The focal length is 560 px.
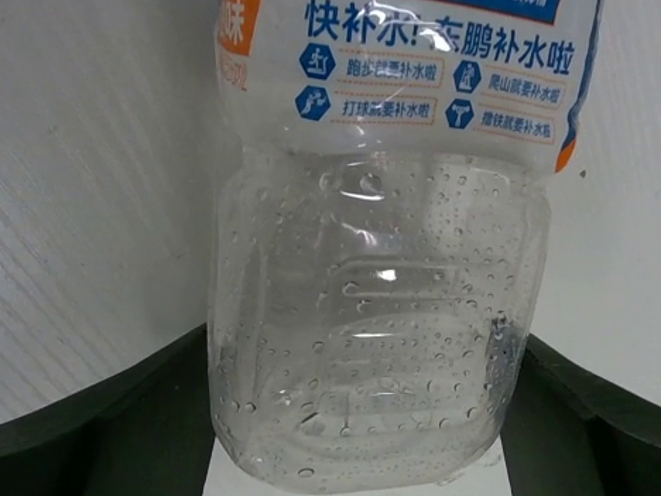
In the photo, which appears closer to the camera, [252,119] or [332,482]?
[252,119]

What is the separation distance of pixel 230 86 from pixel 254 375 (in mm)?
56

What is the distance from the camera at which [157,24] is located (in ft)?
0.421

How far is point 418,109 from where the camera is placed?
0.312 feet

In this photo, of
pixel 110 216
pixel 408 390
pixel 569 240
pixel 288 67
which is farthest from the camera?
pixel 569 240

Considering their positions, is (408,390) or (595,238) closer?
(408,390)

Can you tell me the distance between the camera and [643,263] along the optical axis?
18.8 centimetres

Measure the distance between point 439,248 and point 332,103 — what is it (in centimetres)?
3.4

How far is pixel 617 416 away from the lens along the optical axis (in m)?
0.078

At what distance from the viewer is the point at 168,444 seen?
0.362 ft

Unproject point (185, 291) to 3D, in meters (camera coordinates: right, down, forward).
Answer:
(-0.038, 0.012, 0.152)

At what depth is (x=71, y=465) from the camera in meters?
0.078

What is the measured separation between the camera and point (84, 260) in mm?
143

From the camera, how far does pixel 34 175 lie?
0.440ft

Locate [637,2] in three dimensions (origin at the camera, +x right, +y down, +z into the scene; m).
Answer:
(0.088, -0.070, 0.153)

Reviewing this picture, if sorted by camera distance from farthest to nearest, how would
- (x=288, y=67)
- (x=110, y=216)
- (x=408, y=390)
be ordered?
(x=110, y=216) → (x=408, y=390) → (x=288, y=67)

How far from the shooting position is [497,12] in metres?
0.090

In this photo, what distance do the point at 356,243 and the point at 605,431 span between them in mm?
53

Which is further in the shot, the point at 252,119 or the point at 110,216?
the point at 110,216

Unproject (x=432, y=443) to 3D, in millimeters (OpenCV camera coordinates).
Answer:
(22, 42, 117)

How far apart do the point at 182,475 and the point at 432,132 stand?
86 mm

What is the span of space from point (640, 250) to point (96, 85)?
0.173m

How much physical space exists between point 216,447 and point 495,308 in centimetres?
10.2
